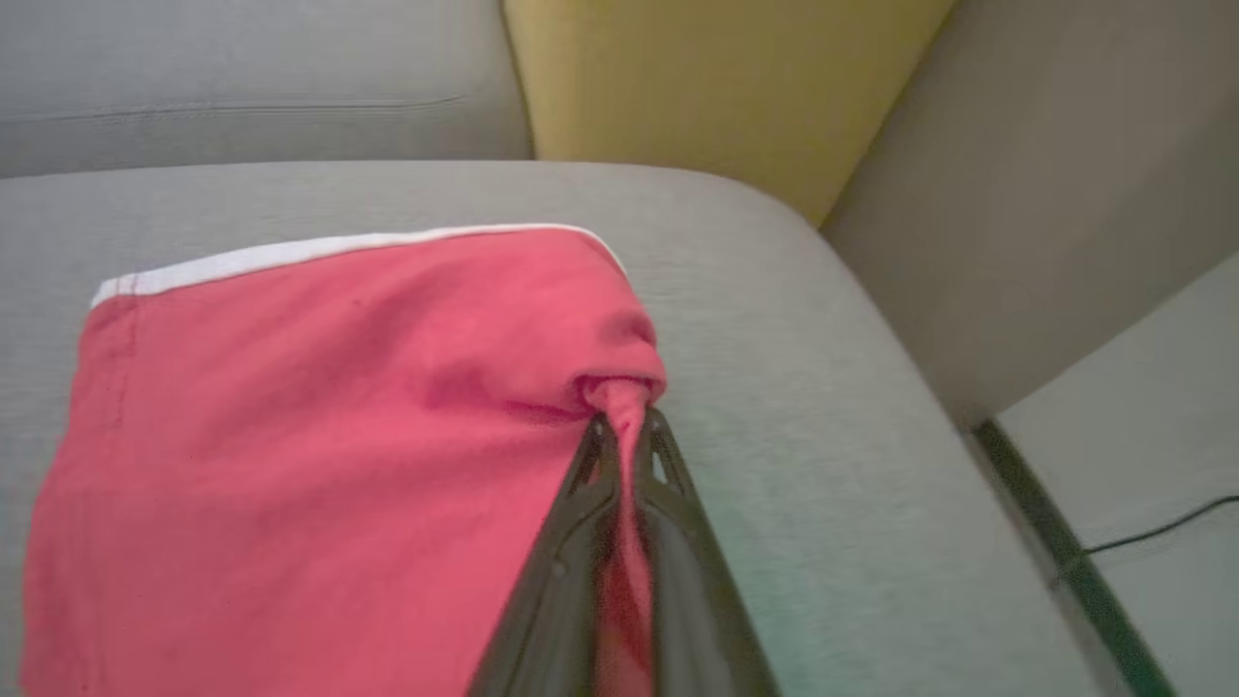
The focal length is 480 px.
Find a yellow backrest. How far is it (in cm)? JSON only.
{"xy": [698, 86], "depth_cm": 34.5}
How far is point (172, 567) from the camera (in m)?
0.125
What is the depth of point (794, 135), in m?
0.393
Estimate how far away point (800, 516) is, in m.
0.178
